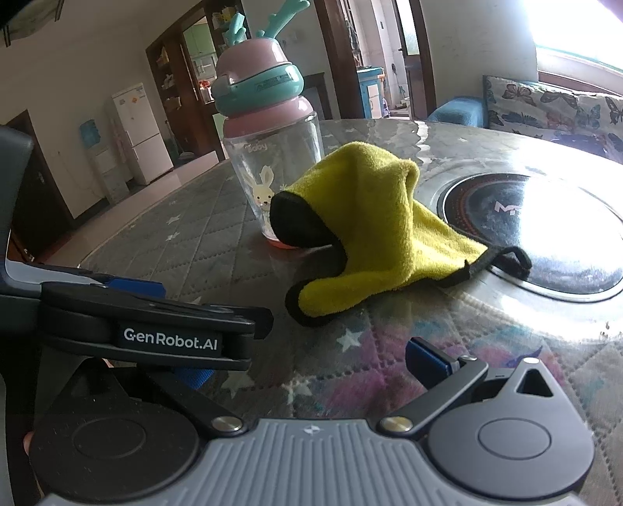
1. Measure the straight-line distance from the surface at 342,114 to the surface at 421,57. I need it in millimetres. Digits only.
887
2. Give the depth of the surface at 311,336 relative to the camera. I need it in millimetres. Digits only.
184
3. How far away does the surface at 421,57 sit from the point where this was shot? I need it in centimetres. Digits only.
153.5
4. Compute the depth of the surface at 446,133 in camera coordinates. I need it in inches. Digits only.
18.3
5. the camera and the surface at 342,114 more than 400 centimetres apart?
no
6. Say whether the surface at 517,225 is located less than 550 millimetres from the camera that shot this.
yes
